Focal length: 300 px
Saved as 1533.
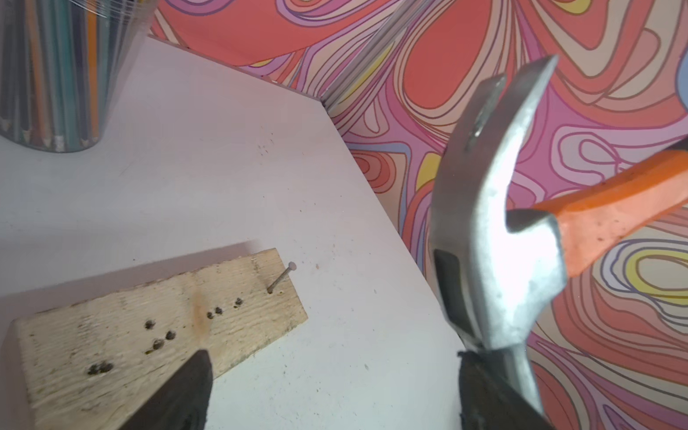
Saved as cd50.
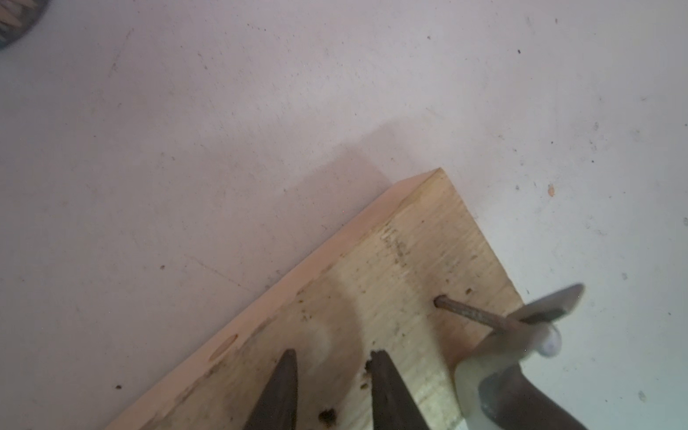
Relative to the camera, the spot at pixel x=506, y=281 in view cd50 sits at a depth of 0.13m.
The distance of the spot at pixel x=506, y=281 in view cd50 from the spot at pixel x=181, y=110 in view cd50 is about 0.16m.
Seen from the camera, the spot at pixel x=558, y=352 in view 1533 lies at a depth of 0.63m.
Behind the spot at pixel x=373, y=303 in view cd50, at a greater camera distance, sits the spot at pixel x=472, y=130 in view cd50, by 0.06m.
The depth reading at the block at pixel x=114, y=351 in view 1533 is 0.18m.
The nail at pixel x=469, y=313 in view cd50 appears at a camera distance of 0.11m.
